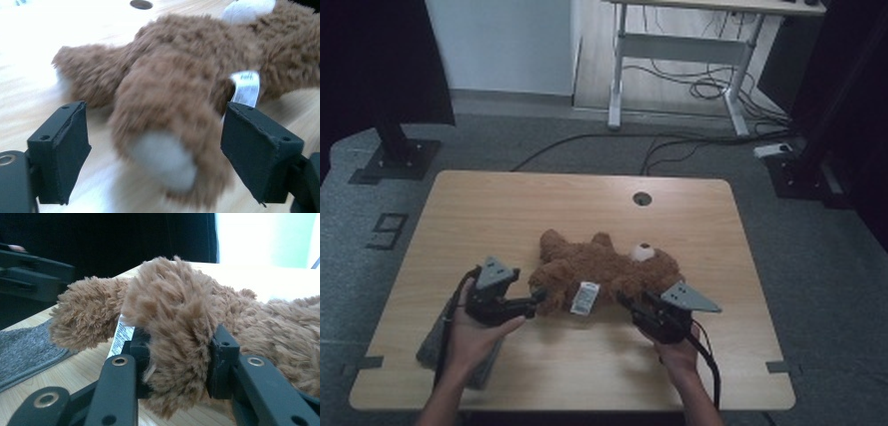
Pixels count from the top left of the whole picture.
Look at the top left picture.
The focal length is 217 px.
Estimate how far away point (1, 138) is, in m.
0.226
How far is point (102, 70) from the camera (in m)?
0.222
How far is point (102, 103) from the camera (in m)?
0.240
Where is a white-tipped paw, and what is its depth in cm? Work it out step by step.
Pixel: (164, 161)
Opposite edges: (143, 136), (191, 185)
Size in pixels = √((191 - 143)² + (185 - 136)²) = 69 px
Physical size ≈ 4.8 cm
Distance from the camera = focal length × physical size / size in pixels = 217 × 4.8 / 69 = 15.1 cm
